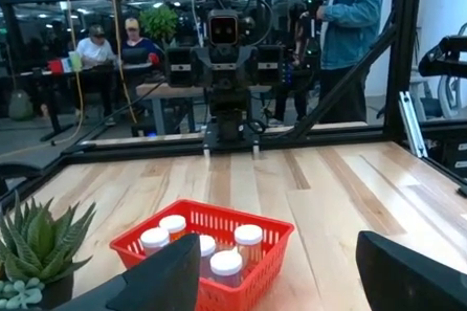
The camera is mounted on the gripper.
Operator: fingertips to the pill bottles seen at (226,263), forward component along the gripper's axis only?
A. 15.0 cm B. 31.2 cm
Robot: A
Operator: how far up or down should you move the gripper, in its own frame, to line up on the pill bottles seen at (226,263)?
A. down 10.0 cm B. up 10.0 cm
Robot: A
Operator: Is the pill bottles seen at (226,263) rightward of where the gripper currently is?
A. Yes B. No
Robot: B
